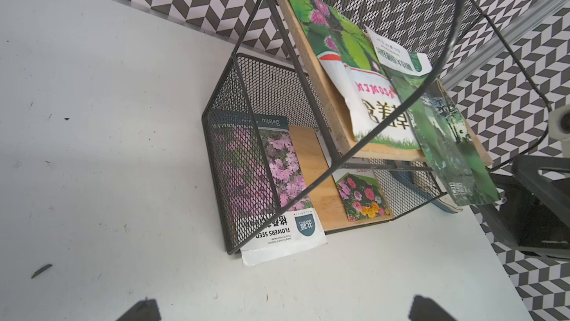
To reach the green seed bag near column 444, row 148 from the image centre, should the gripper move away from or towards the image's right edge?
Towards.
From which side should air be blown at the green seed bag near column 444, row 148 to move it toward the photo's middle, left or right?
Right.
